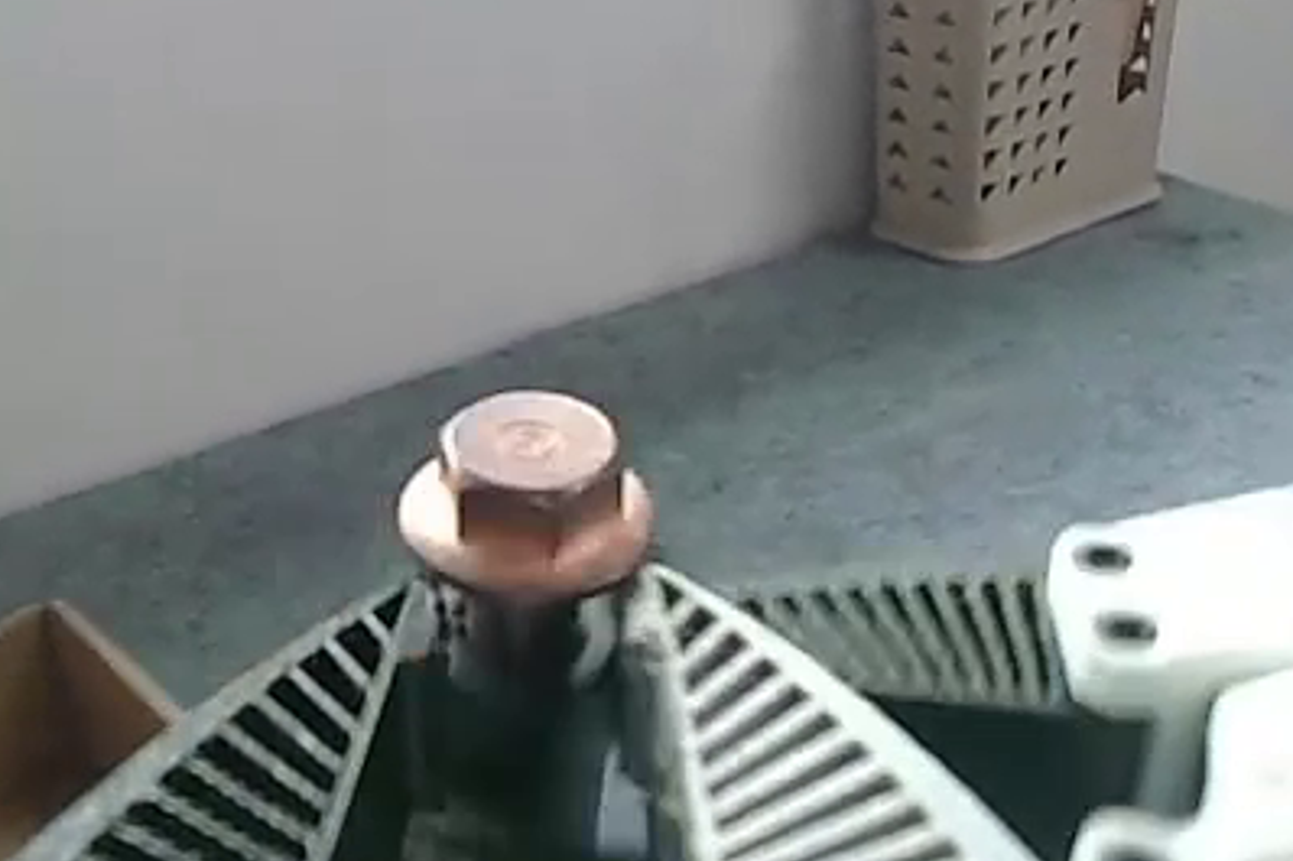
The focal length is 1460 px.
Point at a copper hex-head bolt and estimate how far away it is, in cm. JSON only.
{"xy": [524, 511], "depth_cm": 12.1}
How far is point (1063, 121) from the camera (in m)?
0.639
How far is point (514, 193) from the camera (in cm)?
56.5
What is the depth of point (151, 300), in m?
0.501
